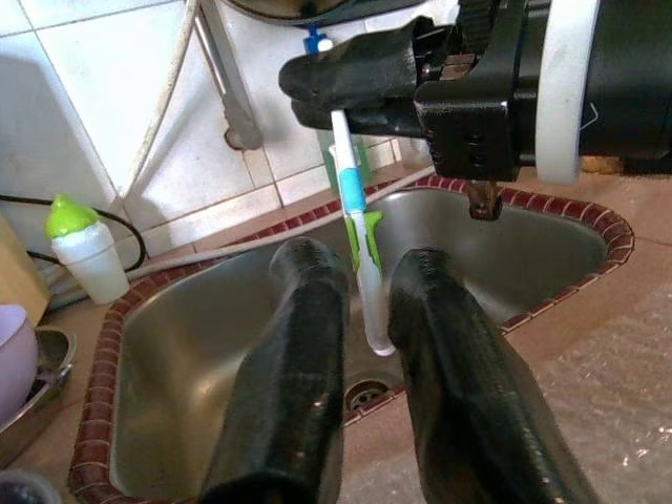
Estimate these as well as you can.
Operator: Give me the range from the camera to the spot at pixel (276,187).
(a) 59.2 centimeters
(b) 109.8 centimeters
(c) 378.1 centimeters
(d) 203.8 centimeters
Robot: (a)
Operator: Give the depth of the spot at pixel (137,362) relative to the camera.
(a) 66.8 centimeters
(b) 22.5 centimeters
(c) 38.8 centimeters
Robot: (c)
Operator: Looking at this photo, what's the depth of the spot at pixel (631,393)?
(a) 12.8 centimeters
(b) 18.4 centimeters
(c) 26.4 centimeters
Robot: (b)
